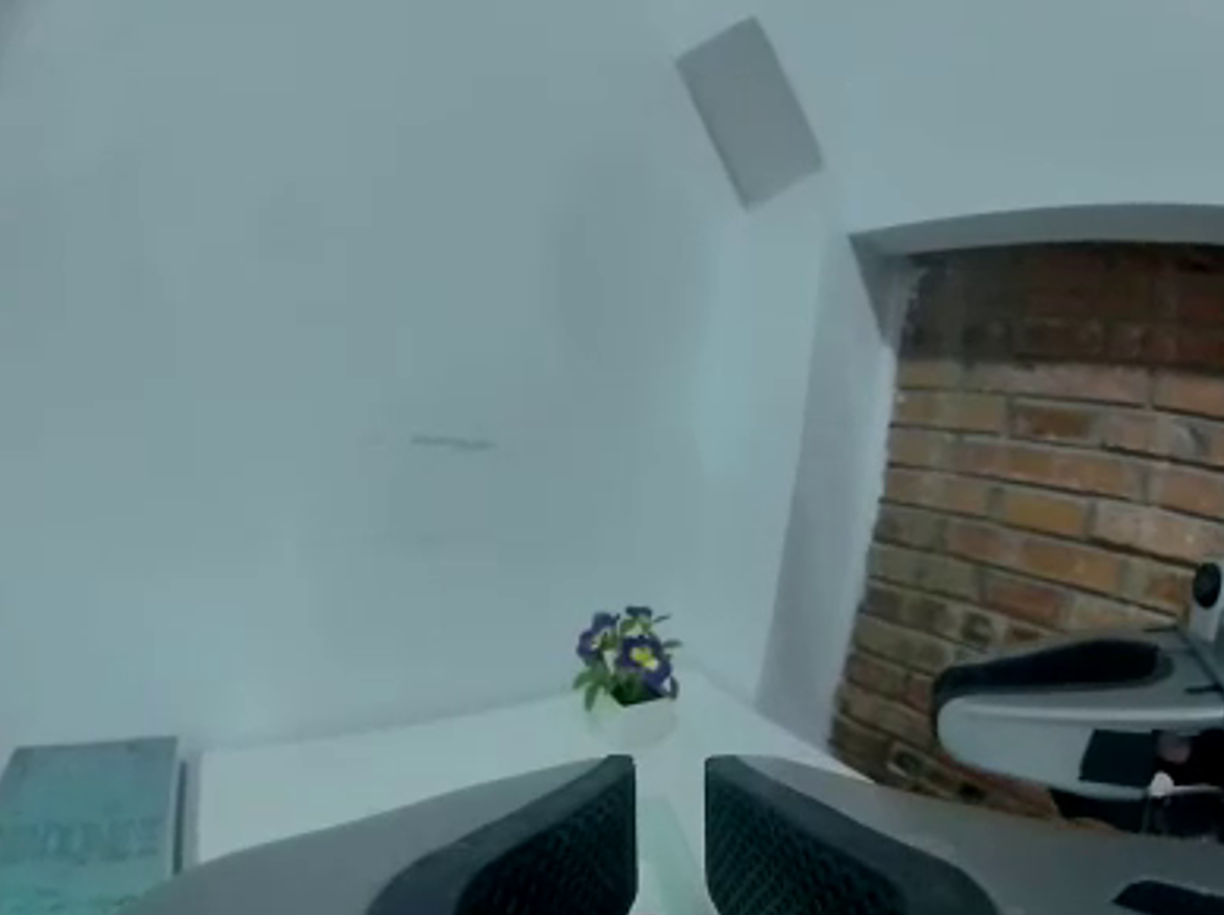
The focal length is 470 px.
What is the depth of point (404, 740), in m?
0.430
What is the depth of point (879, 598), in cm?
68.8
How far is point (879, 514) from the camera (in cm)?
69.1
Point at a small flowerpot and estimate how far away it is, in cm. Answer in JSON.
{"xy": [624, 727], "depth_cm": 46.4}
